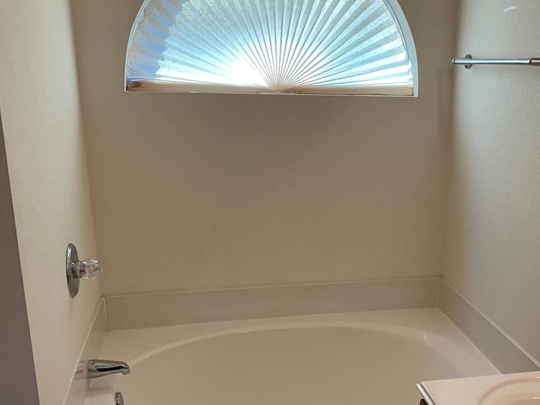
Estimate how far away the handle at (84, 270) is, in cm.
212.9
